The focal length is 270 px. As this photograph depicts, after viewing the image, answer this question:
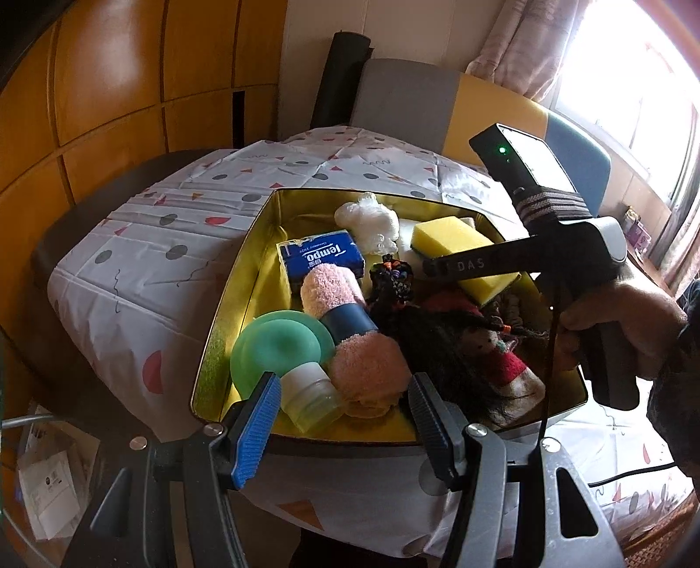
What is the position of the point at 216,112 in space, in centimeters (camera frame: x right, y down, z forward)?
(-50.1, -75.6, 76.7)

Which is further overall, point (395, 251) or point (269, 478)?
point (395, 251)

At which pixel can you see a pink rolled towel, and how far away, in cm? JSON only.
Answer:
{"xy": [346, 314], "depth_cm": 18.9}

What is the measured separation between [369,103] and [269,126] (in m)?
0.59

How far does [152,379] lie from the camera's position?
16.8cm

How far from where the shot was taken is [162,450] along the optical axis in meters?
0.06

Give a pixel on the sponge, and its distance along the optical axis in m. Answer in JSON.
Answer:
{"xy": [451, 244], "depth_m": 0.230}

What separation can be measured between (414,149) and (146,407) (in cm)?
81.5

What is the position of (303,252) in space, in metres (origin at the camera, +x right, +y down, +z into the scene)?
(-0.037, -0.048, 0.242)

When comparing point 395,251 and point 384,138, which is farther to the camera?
point 384,138

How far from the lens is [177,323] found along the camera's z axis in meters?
0.20

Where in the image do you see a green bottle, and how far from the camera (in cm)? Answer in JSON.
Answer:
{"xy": [280, 345], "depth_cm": 16.4}

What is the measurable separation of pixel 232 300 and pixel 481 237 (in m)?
0.23

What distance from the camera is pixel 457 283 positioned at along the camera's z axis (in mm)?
218

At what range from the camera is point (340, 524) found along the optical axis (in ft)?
0.42

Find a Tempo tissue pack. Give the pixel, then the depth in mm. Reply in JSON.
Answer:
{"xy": [322, 258], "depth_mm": 238}

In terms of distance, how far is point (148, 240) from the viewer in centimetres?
28.4

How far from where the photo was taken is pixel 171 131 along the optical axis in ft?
2.04

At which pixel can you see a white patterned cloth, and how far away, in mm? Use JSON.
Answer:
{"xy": [145, 262], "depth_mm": 255}

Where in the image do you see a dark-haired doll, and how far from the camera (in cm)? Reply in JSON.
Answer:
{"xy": [464, 345], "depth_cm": 18.9}

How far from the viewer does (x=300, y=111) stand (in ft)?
3.72

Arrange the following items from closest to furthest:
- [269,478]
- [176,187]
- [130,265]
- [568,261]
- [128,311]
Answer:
[568,261] → [269,478] → [128,311] → [130,265] → [176,187]

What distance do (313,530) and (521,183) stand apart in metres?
0.26
